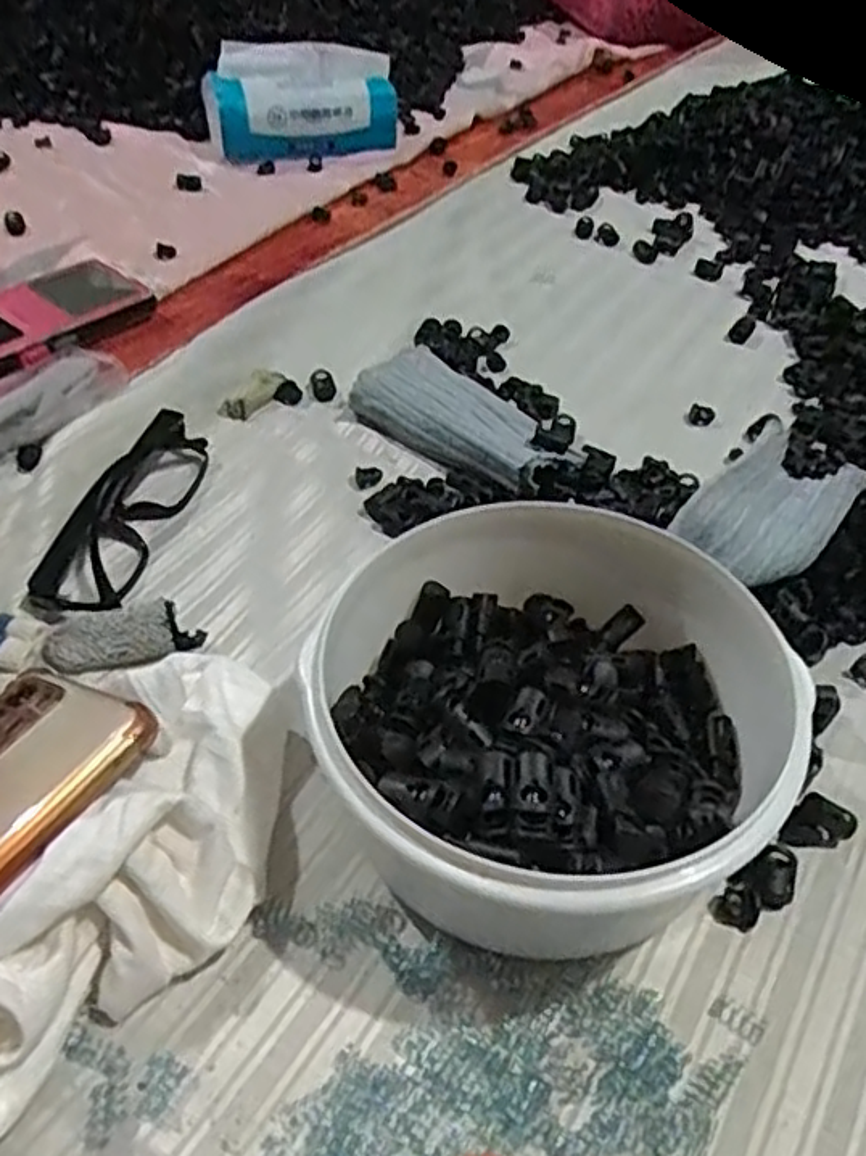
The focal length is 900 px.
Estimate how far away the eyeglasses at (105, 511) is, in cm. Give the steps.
Opposite edges: (180, 412), (44, 614)
Physical size ≈ 11.9 cm
Size in pixels = √((180 − 44)² + (614 − 412)²) = 244 px
Distance from the camera = focal length × physical size / size in pixels = 900 × 11.9 / 244 = 43.9 cm
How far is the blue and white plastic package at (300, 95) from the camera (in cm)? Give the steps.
Opposite edges: (202, 101), (397, 104)
Physical size ≈ 17.6 cm
Size in pixels = √((397 − 202)² + (104 − 101)²) = 195 px
Distance from the camera = focal length × physical size / size in pixels = 900 × 17.6 / 195 = 81.2 cm
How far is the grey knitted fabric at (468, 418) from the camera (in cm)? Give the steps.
Opposite edges: (359, 372), (522, 478)
Physical size ≈ 10.7 cm
Size in pixels = √((522 − 359)² + (478 − 372)²) = 194 px
Distance from the camera = focal length × physical size / size in pixels = 900 × 10.7 / 194 = 49.6 cm
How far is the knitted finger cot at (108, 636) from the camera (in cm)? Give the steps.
Opposite edges: (40, 653), (172, 628)
Physical size ≈ 5.8 cm
Size in pixels = √((172 − 40)² + (653 − 628)²) = 134 px
Distance from the camera = focal length × physical size / size in pixels = 900 × 5.8 / 134 = 39.0 cm
